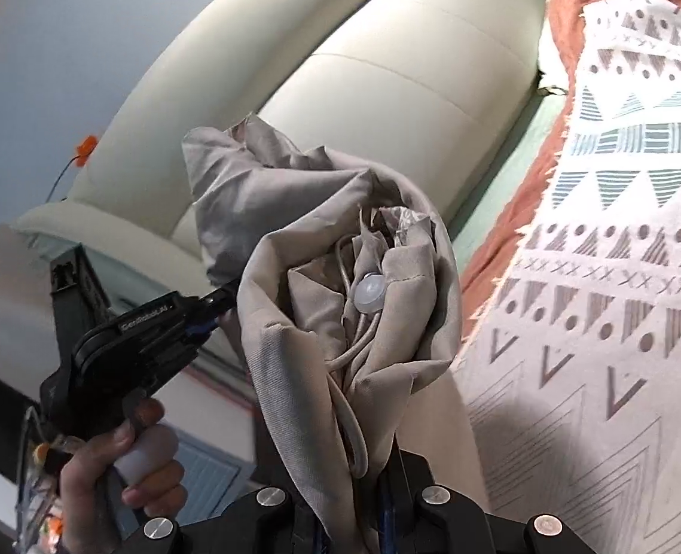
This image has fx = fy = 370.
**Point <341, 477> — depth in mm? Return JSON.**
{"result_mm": 74}

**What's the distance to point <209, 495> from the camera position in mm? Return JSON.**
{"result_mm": 400}

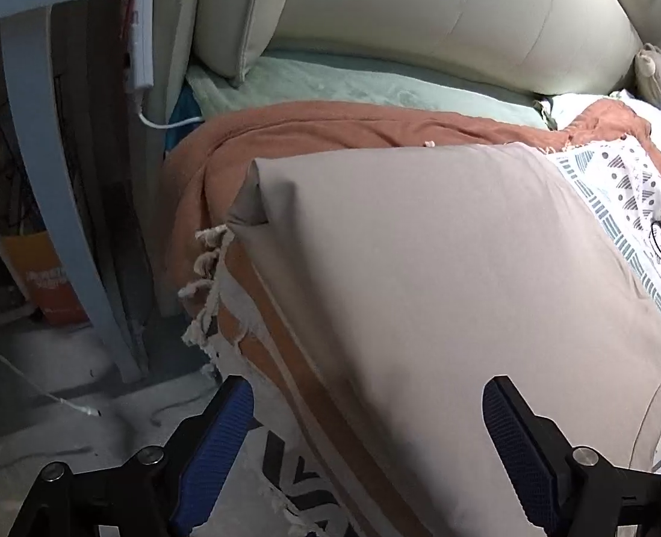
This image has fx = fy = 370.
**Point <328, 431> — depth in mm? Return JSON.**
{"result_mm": 183}

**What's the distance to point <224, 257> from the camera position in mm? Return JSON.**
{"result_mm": 225}

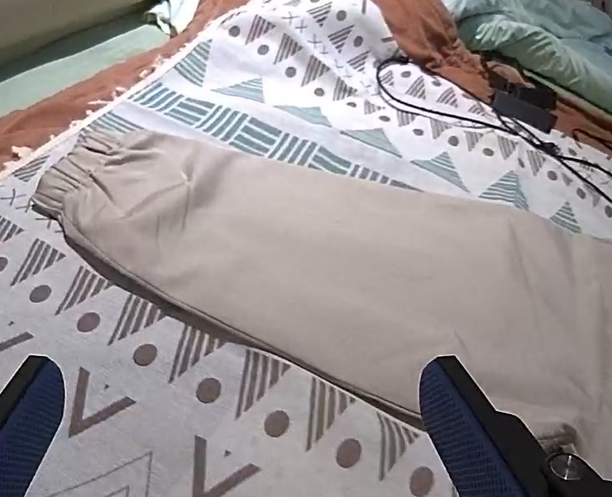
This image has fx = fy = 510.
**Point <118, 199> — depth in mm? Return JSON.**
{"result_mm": 373}

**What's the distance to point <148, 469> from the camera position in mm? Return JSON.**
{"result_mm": 244}

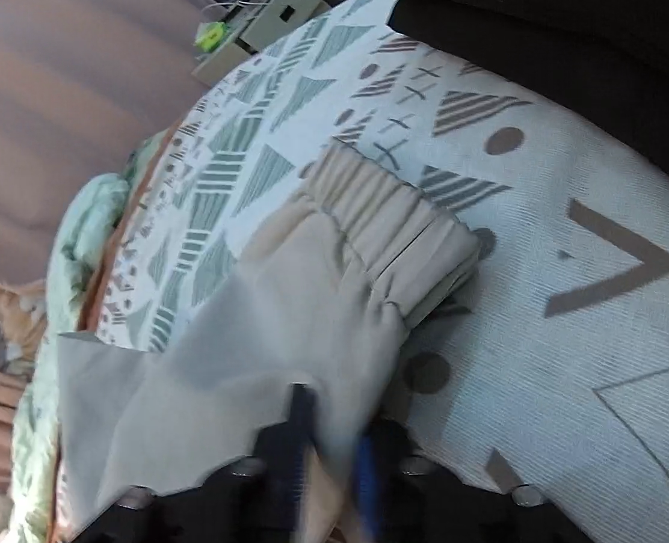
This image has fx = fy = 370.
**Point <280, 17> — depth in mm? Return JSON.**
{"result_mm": 999}

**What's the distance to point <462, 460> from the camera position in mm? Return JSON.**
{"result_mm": 96}

